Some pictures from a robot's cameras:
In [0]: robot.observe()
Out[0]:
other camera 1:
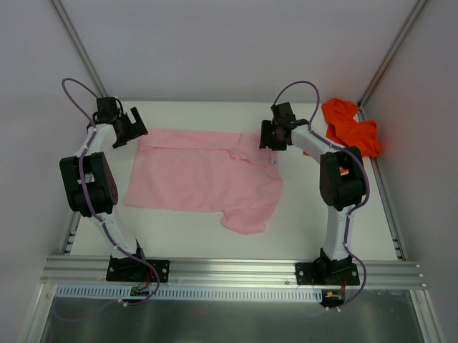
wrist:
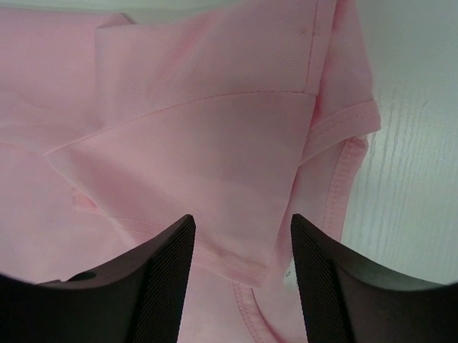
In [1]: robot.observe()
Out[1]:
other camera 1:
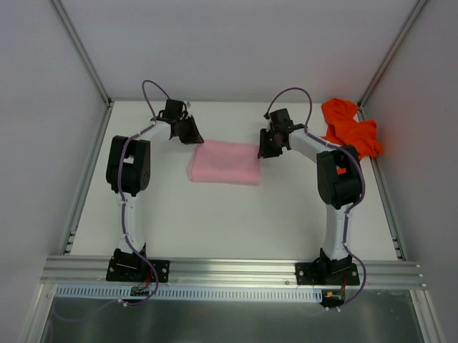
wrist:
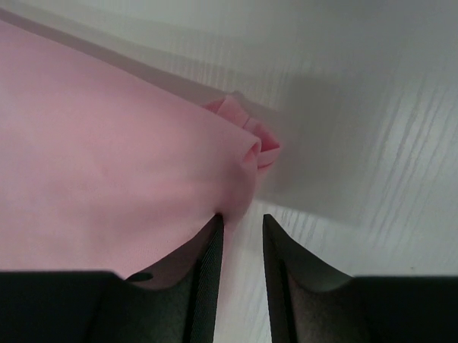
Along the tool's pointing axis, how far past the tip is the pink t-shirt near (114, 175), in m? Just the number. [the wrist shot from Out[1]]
0.035
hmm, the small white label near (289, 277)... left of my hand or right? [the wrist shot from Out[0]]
right
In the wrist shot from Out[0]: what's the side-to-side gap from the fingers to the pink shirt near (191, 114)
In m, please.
left: 0.029
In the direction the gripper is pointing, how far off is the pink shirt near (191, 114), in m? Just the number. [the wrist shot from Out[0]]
0.058
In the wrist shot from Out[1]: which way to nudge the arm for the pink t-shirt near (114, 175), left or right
left
